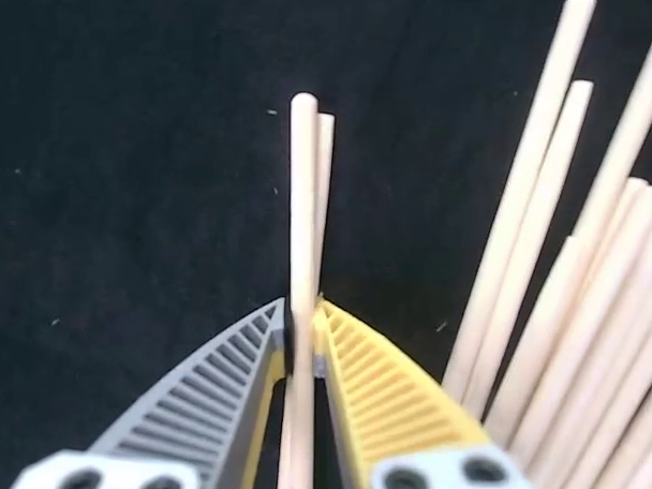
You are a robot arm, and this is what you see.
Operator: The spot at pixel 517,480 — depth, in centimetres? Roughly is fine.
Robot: 7 centimetres
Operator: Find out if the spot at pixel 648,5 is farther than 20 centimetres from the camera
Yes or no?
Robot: no
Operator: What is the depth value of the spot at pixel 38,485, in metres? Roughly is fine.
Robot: 0.07 metres
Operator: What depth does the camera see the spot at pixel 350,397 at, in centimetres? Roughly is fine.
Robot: 10 centimetres
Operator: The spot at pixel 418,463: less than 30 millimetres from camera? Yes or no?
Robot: no
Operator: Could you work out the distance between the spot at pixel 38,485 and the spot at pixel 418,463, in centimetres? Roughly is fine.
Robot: 6 centimetres
